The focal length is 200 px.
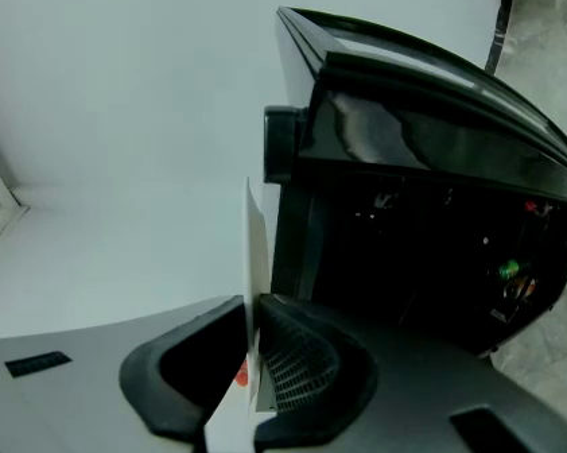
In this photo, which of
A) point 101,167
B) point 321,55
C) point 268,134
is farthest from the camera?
point 101,167

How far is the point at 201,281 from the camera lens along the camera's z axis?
2.585 feet

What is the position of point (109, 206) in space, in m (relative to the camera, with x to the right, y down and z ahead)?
(-0.891, -0.074, 0.829)

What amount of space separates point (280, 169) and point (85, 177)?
1.144 metres

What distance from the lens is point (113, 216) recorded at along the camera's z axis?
84.9 centimetres

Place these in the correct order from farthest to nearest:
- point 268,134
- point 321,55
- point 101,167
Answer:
1. point 101,167
2. point 268,134
3. point 321,55

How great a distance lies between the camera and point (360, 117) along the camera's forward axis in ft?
0.242

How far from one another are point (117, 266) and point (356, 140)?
1.026 metres

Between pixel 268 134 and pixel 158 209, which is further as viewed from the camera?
pixel 158 209

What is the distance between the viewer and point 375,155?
9.0 cm

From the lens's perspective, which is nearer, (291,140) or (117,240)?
(291,140)

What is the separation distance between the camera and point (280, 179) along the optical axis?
0.342ft

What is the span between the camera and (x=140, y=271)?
29.46 inches

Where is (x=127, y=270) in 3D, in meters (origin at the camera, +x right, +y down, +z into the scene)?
(-0.666, 0.212, 0.737)

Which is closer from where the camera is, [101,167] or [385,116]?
[385,116]

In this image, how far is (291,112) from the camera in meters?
0.080

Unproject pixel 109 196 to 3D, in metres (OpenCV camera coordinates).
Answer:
(-0.855, -0.126, 0.789)

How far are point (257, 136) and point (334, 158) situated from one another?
0.668 meters

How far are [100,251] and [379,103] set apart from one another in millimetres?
1143

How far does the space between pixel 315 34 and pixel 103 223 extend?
4.038 feet

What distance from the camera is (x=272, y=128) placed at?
86mm

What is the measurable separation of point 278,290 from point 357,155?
119 millimetres

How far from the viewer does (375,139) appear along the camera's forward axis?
0.270 feet
